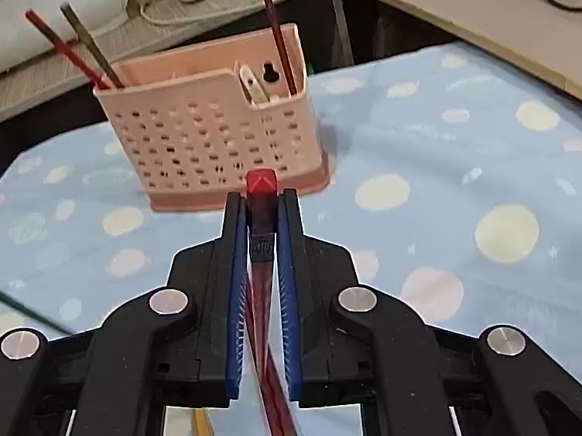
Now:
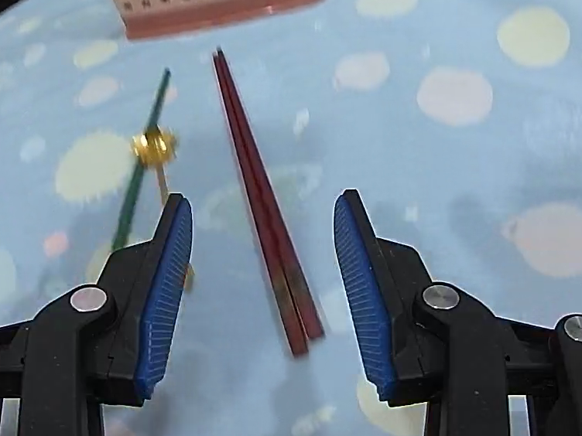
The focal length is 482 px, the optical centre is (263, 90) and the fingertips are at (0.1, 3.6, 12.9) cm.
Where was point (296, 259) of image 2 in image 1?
[294, 429]
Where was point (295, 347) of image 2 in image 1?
out of view
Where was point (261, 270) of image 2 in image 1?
out of view
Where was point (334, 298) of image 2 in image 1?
out of view
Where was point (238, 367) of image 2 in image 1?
out of view
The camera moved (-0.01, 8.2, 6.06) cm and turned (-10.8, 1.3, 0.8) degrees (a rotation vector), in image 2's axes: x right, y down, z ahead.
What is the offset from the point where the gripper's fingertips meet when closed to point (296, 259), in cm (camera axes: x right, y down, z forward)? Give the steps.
Match in image 1: (294, 429)
Lens distortion: too large to triangulate
Depth by eye ≈ 22.3 cm
Right of the camera ≈ 1.6 cm
Down from the camera ≈ 8.2 cm
Offset = (right, down, depth) - fingertips = (1.6, 8.2, 22.3) - (0.1, 3.6, 12.9) = (1.5, 4.6, 9.4) cm
Between the fingers? no
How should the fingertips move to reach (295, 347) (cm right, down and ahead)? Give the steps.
Match in image 1: out of view, so can't triangulate
Depth by eye ≈ 18.9 cm
Right of the camera ≈ 1.4 cm
Down from the camera ≈ 11.3 cm
Offset = (right, down, depth) - fingertips = (1.4, 11.3, 18.9) - (0.1, 3.6, 12.9) = (1.3, 7.7, 6.0) cm
Between the fingers? no
